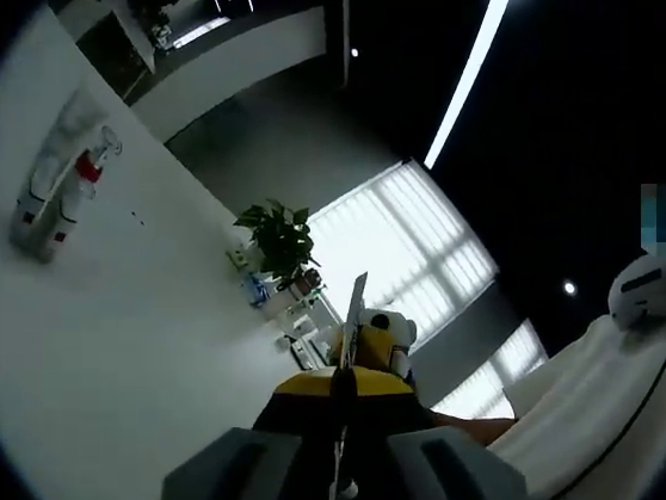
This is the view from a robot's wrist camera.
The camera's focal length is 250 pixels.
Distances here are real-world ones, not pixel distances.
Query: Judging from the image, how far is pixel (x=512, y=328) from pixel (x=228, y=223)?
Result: about 10 feet
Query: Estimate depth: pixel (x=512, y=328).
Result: about 7 feet
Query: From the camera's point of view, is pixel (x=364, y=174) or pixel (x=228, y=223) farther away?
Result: pixel (x=364, y=174)
